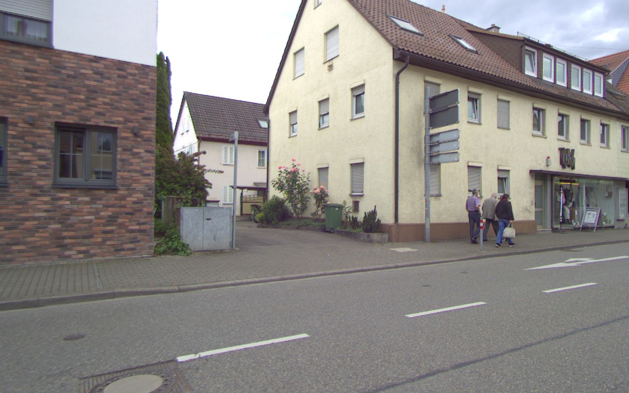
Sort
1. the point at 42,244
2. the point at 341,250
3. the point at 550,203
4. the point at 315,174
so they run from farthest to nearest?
the point at 550,203, the point at 315,174, the point at 341,250, the point at 42,244

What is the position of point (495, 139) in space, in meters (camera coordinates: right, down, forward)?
(7.29, -2.22, 16.14)

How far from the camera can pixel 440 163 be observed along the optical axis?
14.4 m

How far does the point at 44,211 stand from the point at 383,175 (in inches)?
368

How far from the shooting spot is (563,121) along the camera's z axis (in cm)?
1899

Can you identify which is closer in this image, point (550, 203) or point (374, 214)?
point (374, 214)

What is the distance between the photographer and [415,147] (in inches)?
541

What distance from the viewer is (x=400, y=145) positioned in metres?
13.3

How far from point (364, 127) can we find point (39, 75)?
9.48 meters

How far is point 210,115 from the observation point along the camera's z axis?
30.9 m

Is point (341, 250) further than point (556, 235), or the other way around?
point (556, 235)

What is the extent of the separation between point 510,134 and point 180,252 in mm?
13974

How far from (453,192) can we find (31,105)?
41.8ft

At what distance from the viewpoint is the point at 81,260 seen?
819cm

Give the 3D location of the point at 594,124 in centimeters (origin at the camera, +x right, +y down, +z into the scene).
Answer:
(1430, -353, 2047)

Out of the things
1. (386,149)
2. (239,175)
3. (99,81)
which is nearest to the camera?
(99,81)

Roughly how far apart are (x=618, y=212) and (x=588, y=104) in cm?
622

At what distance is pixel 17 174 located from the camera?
784cm

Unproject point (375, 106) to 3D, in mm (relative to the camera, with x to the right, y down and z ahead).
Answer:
(2063, -2954, 13656)

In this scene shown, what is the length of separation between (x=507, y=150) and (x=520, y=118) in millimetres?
1671

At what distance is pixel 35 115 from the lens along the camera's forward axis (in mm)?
7977

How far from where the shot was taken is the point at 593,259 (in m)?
10.2

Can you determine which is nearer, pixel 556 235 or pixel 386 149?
pixel 386 149
